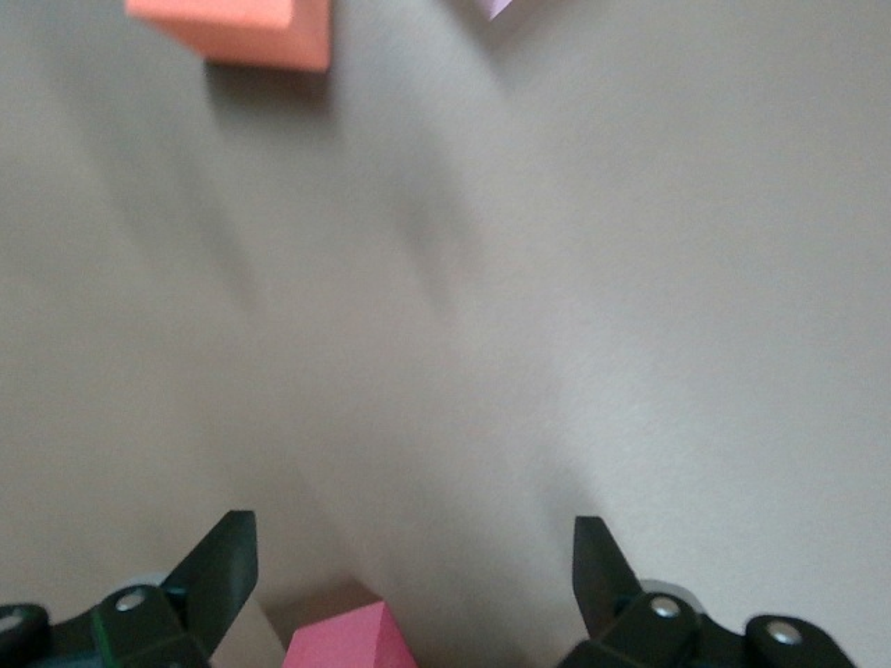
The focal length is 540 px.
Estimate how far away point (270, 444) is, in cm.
29.3
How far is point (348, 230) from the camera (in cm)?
26.7
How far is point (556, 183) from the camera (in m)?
0.260
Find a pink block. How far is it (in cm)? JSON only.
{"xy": [359, 639], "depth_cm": 29.2}
